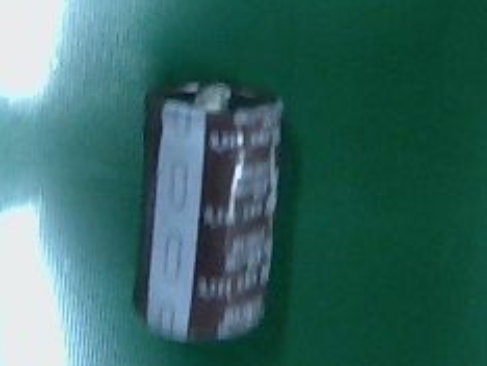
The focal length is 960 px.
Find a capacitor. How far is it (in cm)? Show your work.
Position in the image: (211, 134)
Edges: (201, 339), (215, 83)
Span in pixels = sqrt((215 - 201)^2 + (339 - 83)^2) = 256 px
Physical span: about 5.9 cm
Distance from the camera = focal length * physical span / span in pixels = 960 * 5.9 / 256 = 22.1 cm
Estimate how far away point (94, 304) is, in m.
0.237
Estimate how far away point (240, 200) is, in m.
0.217
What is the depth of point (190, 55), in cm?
22.5
